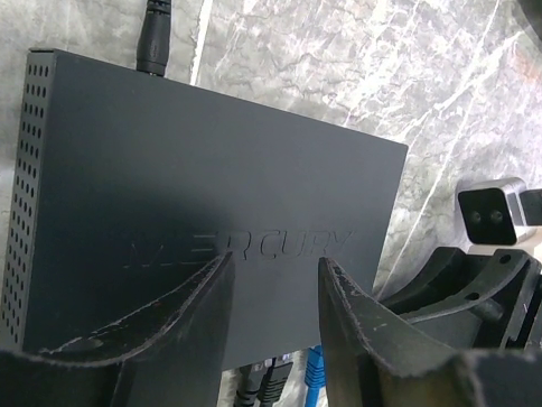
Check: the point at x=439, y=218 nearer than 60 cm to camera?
Yes.
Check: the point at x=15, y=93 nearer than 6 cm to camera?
No.
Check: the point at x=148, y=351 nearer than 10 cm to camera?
Yes.
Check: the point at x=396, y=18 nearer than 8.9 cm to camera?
No.
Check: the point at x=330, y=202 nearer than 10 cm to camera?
No.
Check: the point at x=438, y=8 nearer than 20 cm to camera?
No.
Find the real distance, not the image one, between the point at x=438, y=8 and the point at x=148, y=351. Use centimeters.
24.4 cm.
